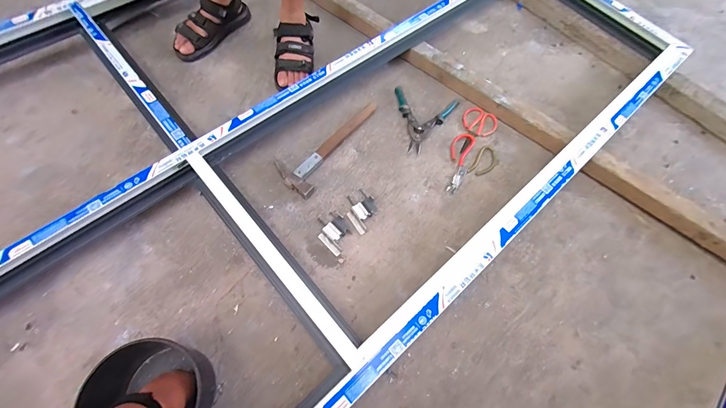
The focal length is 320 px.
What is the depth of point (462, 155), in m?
0.859
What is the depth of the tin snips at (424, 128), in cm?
90.0
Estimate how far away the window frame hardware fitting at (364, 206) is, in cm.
78.7
